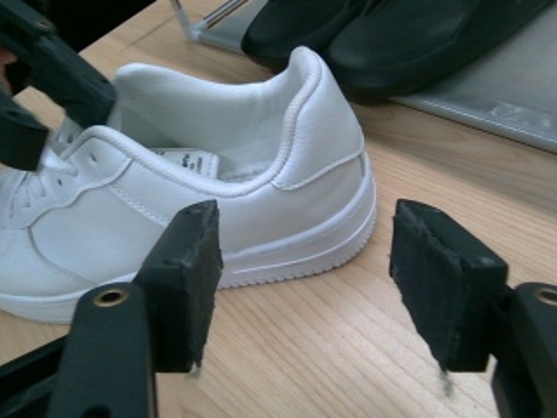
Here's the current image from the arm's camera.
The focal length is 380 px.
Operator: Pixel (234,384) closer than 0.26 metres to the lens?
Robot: yes
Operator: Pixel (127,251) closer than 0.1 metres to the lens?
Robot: no
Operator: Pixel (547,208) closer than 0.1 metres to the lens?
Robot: no
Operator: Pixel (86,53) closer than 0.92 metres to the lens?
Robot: yes
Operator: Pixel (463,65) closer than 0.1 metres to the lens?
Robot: no
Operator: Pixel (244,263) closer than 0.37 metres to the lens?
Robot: yes
